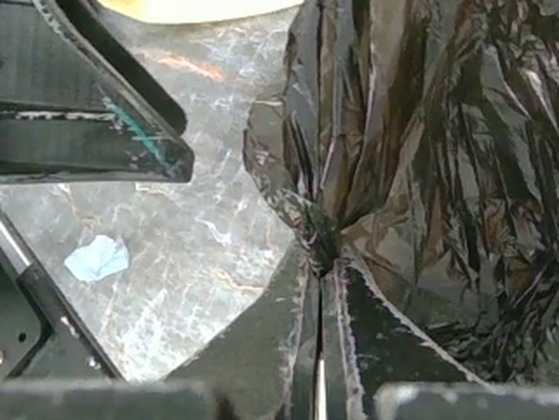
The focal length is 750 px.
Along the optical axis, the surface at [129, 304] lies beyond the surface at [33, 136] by 18.8 cm.
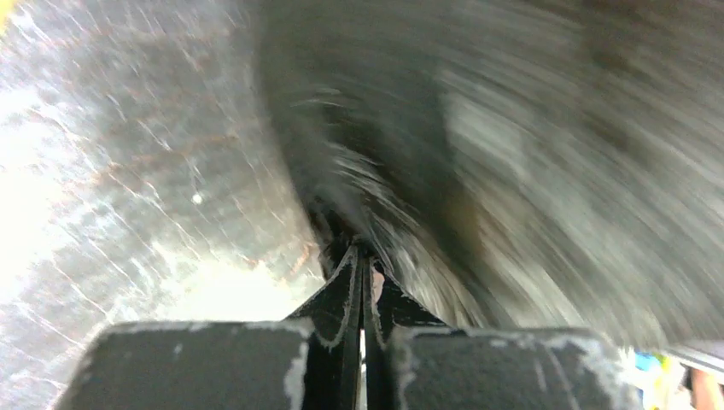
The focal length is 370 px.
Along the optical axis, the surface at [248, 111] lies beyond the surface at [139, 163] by 3.2 cm.
